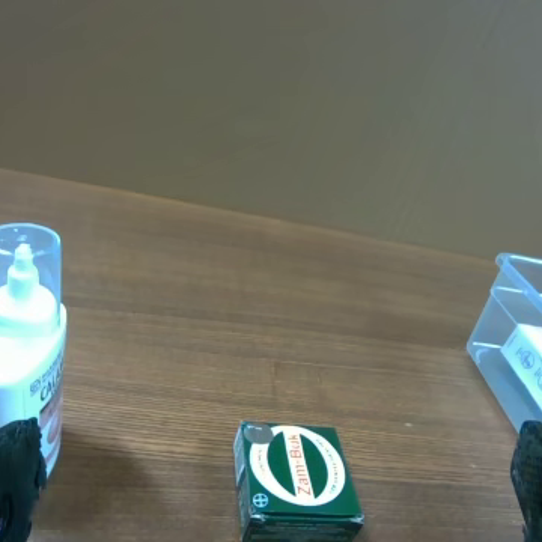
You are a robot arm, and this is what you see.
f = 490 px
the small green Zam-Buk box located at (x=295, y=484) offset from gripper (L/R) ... Right 0.8 cm.
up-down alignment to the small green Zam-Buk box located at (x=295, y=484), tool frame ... Down 14.3 cm.
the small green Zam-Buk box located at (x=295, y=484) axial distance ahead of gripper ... 11.3 cm.
